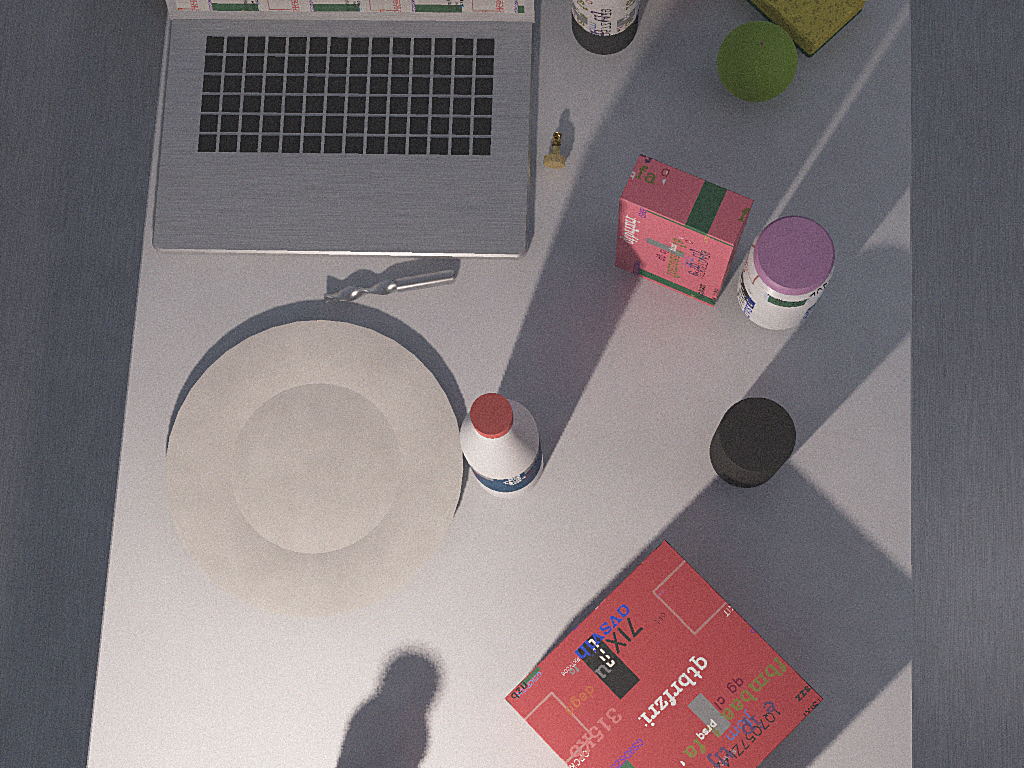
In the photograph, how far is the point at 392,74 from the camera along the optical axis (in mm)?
1319

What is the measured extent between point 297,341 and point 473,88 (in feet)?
0.909

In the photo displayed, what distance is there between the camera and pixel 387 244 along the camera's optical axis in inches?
50.62

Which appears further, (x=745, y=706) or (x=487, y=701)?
(x=487, y=701)

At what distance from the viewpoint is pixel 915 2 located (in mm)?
2302

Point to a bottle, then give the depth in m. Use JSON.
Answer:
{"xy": [502, 446], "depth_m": 1.073}

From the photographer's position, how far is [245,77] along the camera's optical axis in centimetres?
132.4

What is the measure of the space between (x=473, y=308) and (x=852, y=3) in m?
0.431

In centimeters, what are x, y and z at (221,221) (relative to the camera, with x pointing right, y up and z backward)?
(-25.8, 14.4, -129.8)

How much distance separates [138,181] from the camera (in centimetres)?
230.5

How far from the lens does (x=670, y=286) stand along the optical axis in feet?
4.159

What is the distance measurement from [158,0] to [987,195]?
1.346 metres

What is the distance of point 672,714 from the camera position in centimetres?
112.5

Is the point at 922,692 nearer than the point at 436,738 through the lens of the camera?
No

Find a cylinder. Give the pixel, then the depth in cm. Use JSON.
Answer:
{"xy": [752, 442], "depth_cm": 115.6}

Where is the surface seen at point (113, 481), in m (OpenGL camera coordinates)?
(-0.601, -0.147, -2.208)

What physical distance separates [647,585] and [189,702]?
1.309 feet

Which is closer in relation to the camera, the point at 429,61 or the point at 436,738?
the point at 436,738

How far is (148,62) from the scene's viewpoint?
2.346 meters
